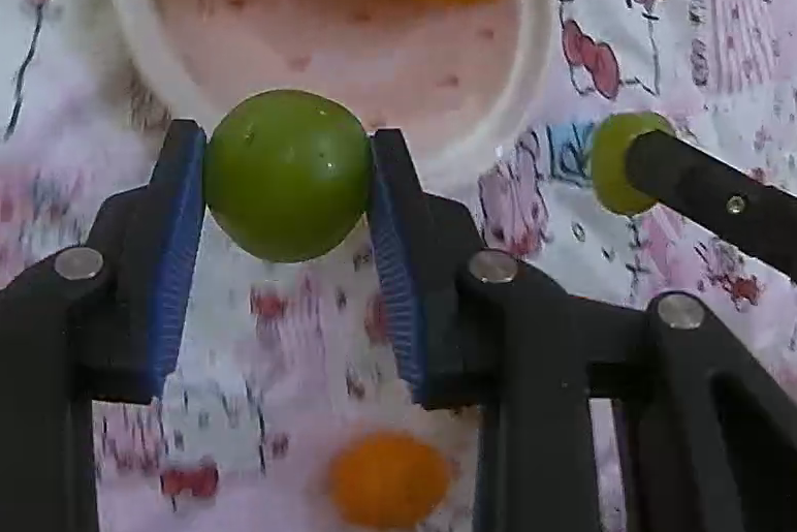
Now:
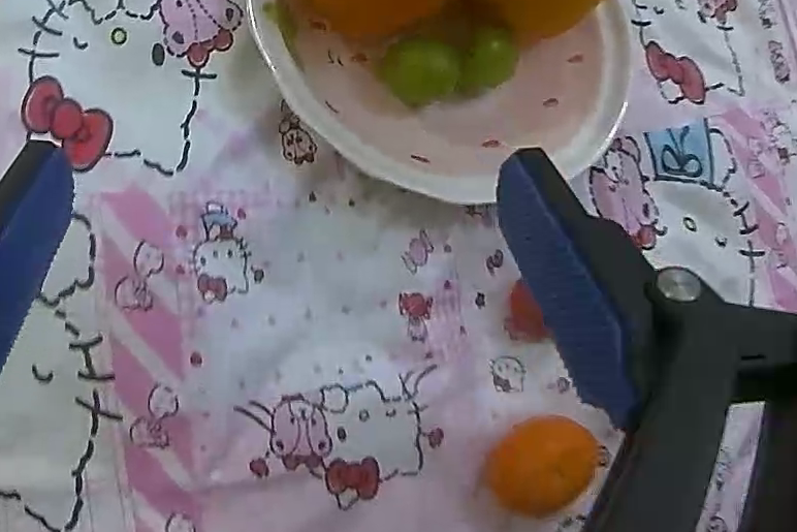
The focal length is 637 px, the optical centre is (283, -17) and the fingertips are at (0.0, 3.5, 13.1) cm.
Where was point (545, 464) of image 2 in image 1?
[393, 477]
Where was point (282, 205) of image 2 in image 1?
[124, 182]
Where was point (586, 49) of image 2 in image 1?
[500, 24]
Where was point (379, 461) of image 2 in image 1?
[219, 466]
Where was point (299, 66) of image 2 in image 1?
[160, 11]
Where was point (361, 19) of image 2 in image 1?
out of view
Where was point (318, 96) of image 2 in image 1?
[177, 51]
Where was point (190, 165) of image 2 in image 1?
[21, 127]
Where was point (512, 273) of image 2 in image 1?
[374, 271]
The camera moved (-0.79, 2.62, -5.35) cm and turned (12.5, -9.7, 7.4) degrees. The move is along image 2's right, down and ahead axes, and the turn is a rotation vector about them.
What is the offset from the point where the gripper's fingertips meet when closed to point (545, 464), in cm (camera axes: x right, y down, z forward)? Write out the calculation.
In image 1: (393, 477)
Lens distortion: too large to triangulate
Depth by eye: about 17.1 cm
Right of the camera: about 9.7 cm
Down from the camera: about 17.9 cm
Offset = (right, down, depth) - fingertips = (9.7, 17.9, 17.1) - (0.0, 3.5, 13.1) = (9.7, 14.4, 4.0) cm
Between the fingers? no
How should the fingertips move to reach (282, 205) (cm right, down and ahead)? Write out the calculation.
In image 1: (124, 182)
Lens distortion: small
Corrected for the turn = (124, 182) rotated by (-12.5, 9.7, -7.4) degrees = (263, 355)
Shift in y = 355 - 205 = 150 px
Pixels from centre = 355 - (-17) = 372 px
Depth = (focal length * move down - pixels from centre * move ahead) / shift = (637 * 2.62 - 372 * (-5.35)) / 150 = (1668.94 - (-1990.2)) / 150 = 3659.14 / 150 = 24.4 cm
Right of the camera: about 0.0 cm
Down from the camera: about 8.9 cm
Offset = (right, down, depth) - fingertips = (0.0, 8.9, 24.4) - (0.0, 3.5, 13.1) = (0.0, 5.4, 11.3) cm
Between the fingers? no
